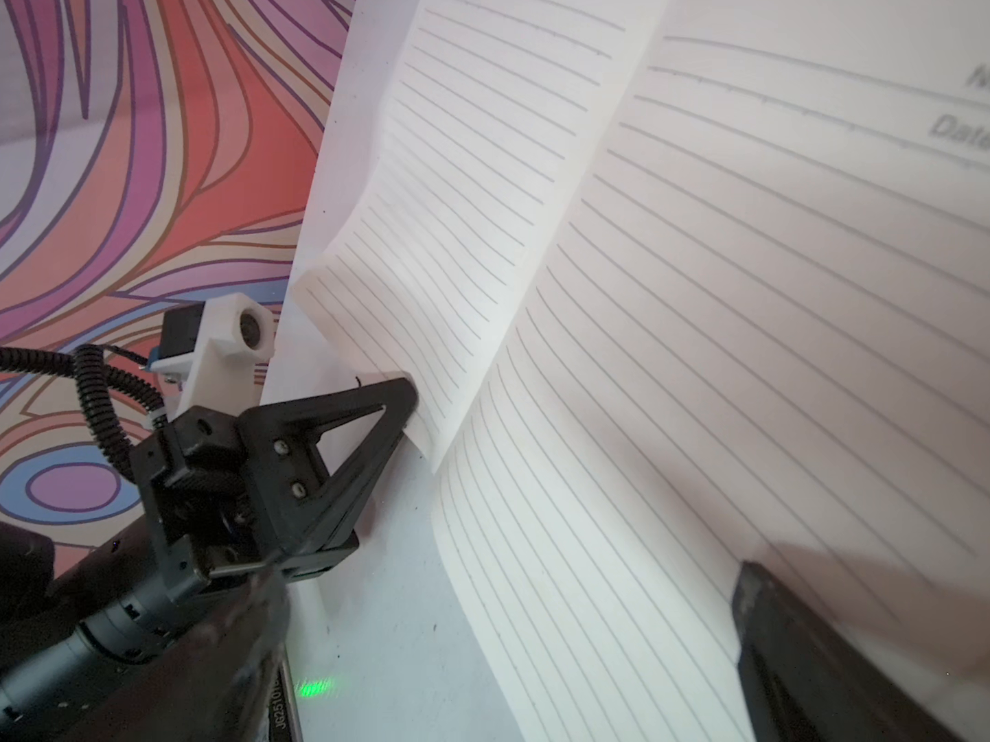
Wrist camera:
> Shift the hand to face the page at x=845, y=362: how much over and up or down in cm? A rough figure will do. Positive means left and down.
[-7, -4]
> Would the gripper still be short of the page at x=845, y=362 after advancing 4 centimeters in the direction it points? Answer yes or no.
No.
